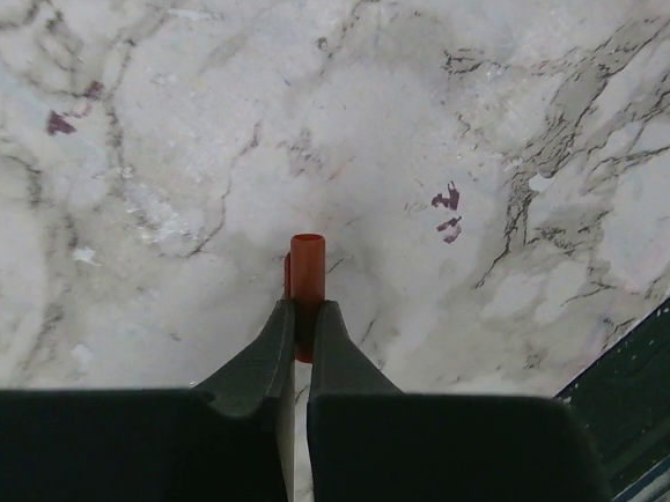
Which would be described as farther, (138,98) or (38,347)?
(38,347)

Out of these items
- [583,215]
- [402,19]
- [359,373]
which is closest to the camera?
[359,373]

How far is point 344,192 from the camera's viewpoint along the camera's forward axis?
0.161 metres

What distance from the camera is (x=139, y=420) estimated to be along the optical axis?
33mm

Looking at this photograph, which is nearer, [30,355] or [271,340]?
[271,340]

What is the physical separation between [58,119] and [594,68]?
0.182 metres

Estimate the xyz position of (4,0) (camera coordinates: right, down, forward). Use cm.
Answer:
(-10.4, -7.9, 14.1)

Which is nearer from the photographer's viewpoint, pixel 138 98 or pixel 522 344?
pixel 138 98

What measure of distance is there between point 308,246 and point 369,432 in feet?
0.344

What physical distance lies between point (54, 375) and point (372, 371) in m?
0.148

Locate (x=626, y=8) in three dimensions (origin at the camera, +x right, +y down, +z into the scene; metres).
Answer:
(0.096, -0.080, 0.149)

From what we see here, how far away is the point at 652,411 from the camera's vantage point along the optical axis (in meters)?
0.191

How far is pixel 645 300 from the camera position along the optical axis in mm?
177

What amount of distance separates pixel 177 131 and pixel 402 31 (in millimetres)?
82

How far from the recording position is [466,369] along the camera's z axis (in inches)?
7.15

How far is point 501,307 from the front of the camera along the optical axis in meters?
0.175

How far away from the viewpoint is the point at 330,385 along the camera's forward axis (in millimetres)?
81

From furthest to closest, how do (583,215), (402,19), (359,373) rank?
(583,215), (402,19), (359,373)

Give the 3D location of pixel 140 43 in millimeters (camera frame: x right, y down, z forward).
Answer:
(-63, -67, 145)

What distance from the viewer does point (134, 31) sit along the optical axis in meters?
0.144

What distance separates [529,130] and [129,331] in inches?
6.45

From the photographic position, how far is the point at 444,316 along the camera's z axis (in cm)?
17.5

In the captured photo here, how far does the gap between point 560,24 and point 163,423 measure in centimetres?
16.9
